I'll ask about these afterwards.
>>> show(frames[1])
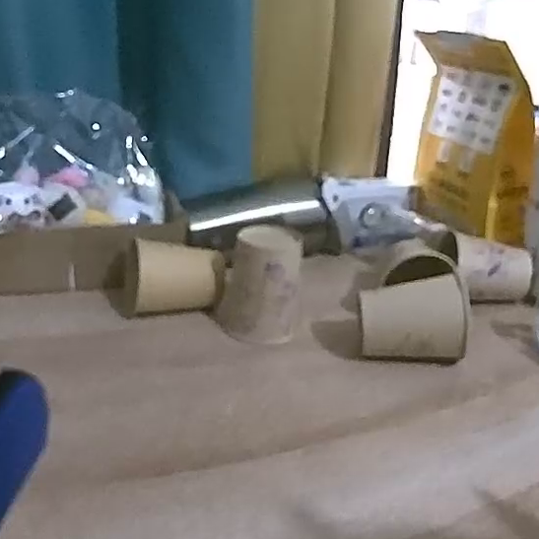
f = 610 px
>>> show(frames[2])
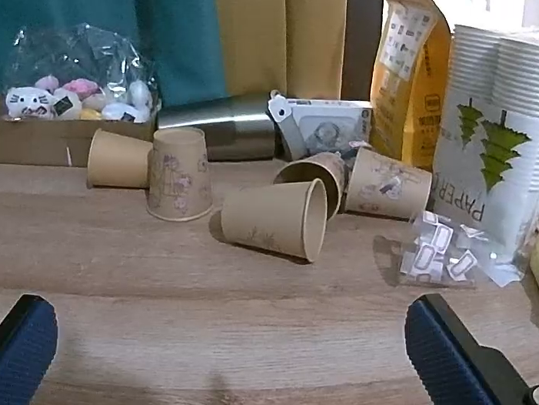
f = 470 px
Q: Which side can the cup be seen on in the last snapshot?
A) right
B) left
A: B
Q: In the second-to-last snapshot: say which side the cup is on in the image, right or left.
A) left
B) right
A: B
